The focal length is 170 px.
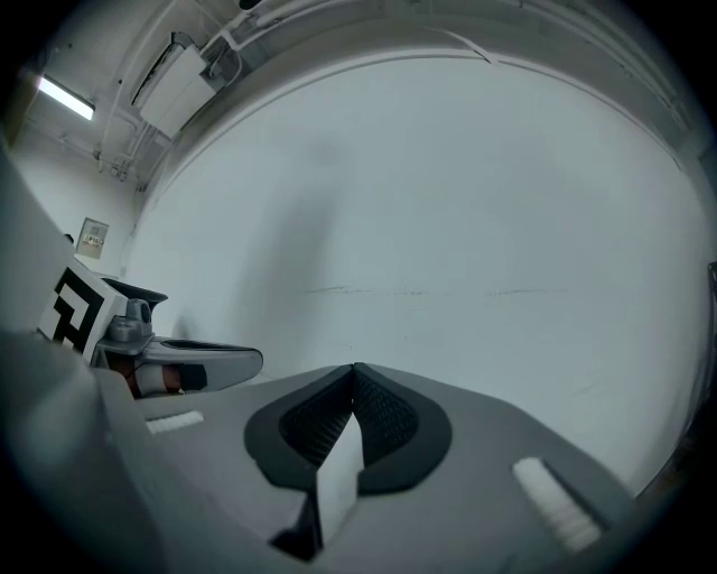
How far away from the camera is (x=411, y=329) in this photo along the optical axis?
0.25 metres

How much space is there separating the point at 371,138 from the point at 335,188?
0.14 meters

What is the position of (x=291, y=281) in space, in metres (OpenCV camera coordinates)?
(-0.122, -0.001, 0.321)

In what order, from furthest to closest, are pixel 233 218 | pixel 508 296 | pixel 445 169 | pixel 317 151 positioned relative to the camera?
pixel 233 218 > pixel 317 151 > pixel 445 169 > pixel 508 296

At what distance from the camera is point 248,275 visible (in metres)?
0.35

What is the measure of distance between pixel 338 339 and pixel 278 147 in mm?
514

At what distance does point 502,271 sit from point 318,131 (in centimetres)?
50.3

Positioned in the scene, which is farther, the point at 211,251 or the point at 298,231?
the point at 211,251

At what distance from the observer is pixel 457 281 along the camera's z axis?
235mm

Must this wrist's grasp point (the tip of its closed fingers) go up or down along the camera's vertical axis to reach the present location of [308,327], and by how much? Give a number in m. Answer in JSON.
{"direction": "down", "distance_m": 0.030}

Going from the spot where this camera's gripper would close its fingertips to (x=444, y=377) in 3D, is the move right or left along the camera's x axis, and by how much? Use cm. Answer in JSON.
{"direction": "right", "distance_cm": 14.5}

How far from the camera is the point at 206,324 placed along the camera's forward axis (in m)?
0.39

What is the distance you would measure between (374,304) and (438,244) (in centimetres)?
13.9

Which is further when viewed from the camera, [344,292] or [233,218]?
[233,218]

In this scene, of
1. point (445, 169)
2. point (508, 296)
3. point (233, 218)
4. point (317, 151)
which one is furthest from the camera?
point (233, 218)

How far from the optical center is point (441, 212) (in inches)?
9.89

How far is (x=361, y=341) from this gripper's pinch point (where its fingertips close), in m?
0.17

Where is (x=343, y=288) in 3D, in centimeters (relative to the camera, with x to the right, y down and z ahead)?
(-1.9, 1.1, 29.0)

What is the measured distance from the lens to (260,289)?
34.0 centimetres

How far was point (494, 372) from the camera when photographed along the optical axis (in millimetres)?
198

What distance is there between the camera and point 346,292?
0.29 metres

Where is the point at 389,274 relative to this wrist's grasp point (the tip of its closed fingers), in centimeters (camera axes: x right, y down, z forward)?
(6.3, -6.6, 16.2)

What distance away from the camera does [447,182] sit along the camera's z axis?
252 millimetres

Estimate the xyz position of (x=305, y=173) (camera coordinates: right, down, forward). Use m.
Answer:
(-0.110, -0.244, 0.335)

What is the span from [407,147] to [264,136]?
456 millimetres

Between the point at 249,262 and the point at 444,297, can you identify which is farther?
the point at 249,262

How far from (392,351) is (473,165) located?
0.36 metres
